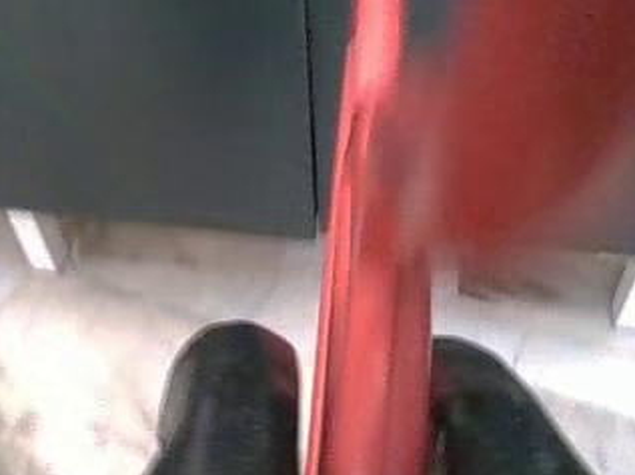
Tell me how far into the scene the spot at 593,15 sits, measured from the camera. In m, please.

Its depth is about 0.074 metres.

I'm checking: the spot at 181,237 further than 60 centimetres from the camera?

Yep.

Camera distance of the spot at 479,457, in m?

It's 0.071 metres away.

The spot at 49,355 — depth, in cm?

Approximately 99.0 centimetres.

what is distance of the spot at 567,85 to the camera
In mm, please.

It's 80 millimetres away.

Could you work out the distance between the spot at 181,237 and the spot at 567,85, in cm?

It comes to 103.2 centimetres.

